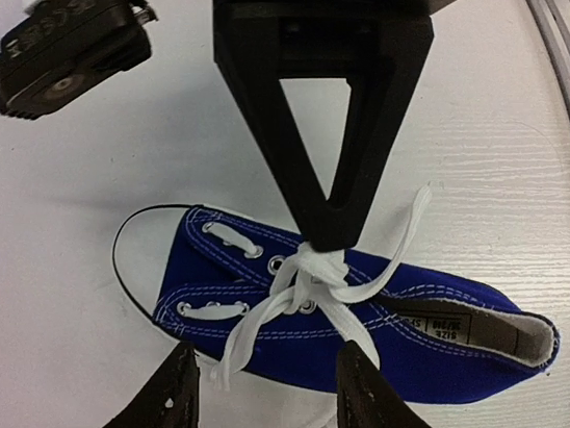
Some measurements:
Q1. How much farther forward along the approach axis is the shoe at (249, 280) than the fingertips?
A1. Roughly 0.067m ahead of the tips.

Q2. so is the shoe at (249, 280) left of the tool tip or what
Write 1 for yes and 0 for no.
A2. 1

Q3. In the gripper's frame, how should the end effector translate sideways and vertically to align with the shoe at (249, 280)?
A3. It's 0.011m left and 0.032m down.

